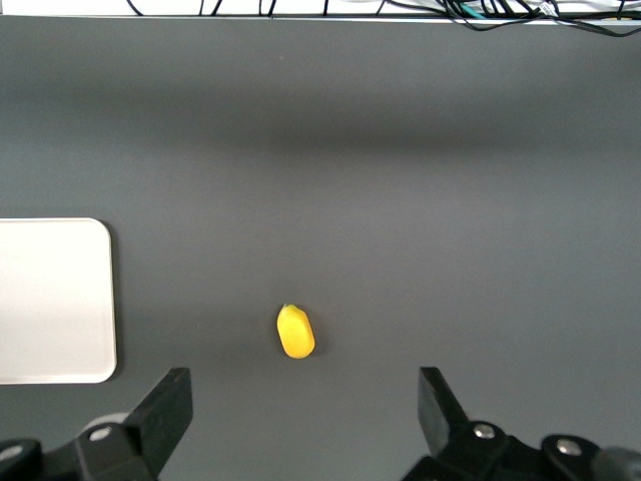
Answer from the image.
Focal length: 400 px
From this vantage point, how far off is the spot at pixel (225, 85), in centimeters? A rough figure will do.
~60 cm.
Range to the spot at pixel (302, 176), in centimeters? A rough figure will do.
~61 cm.
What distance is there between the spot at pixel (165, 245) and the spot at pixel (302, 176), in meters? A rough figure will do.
~0.24 m.
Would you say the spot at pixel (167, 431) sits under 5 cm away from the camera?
No.
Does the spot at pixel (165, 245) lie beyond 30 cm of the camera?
Yes.
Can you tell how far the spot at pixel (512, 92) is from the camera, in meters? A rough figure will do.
~0.60 m.
